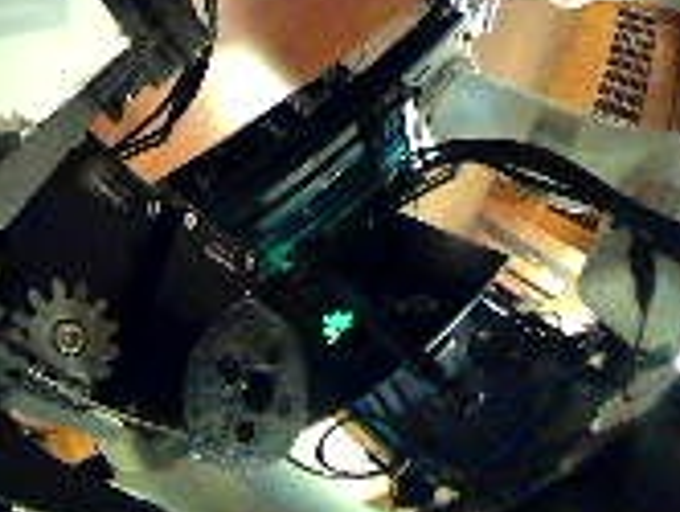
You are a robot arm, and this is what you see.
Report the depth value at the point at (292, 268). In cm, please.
41.0 cm

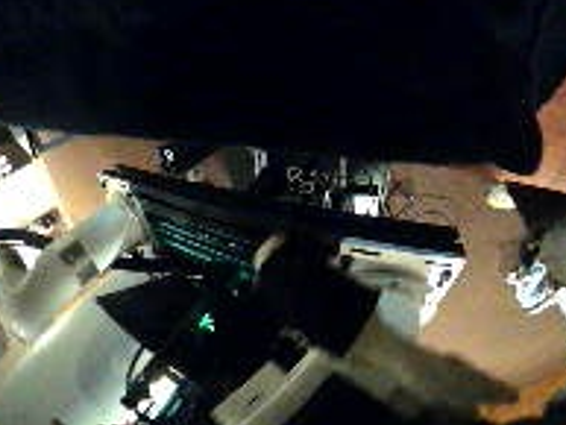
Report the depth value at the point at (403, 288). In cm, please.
21.4 cm

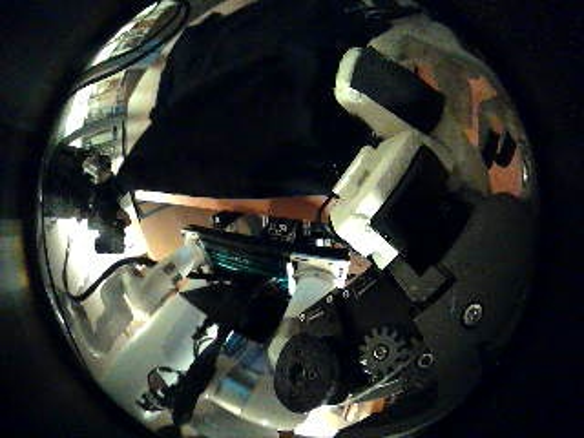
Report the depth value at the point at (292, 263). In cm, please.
31.7 cm

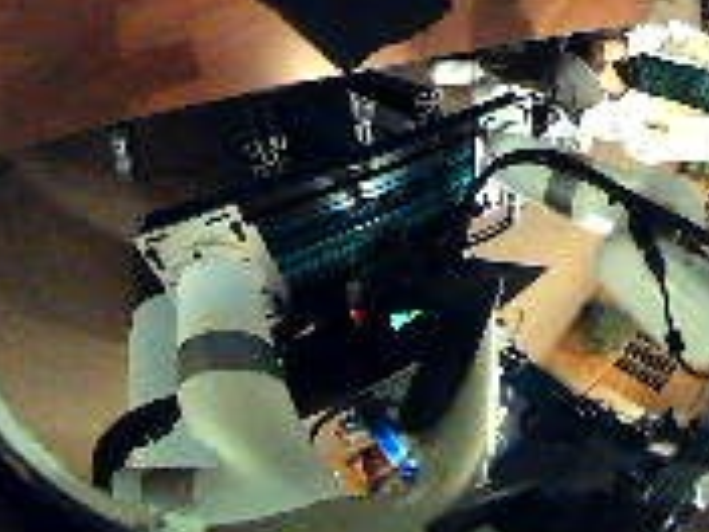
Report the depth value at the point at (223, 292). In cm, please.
32.6 cm

